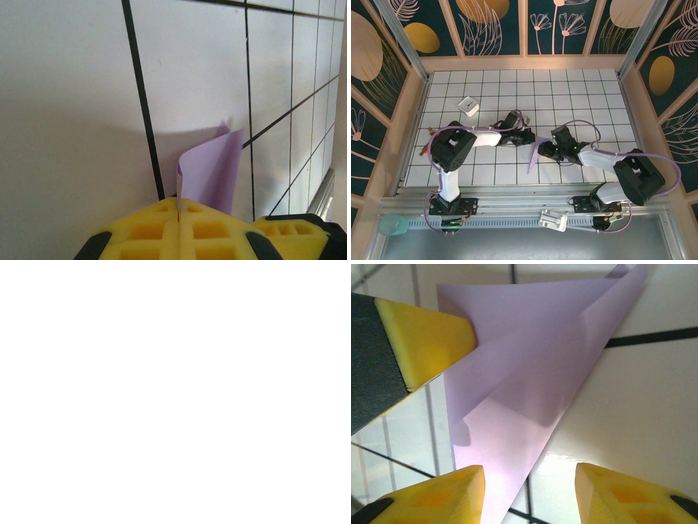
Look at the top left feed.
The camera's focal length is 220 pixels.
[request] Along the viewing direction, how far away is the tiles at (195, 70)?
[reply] 11.7cm.
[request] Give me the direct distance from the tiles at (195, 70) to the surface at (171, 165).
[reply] 5.3cm.
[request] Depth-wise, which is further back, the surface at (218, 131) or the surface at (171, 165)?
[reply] The surface at (218, 131).
